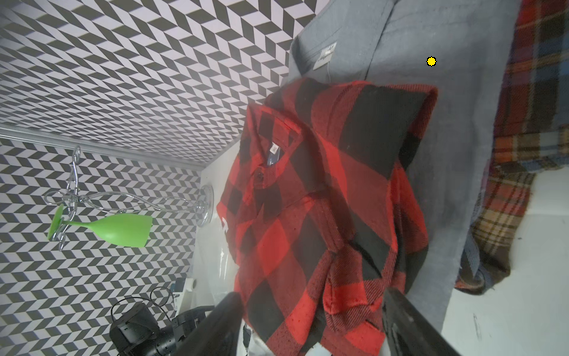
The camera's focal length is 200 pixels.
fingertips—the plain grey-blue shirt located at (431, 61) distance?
Looks like 14.6 cm.
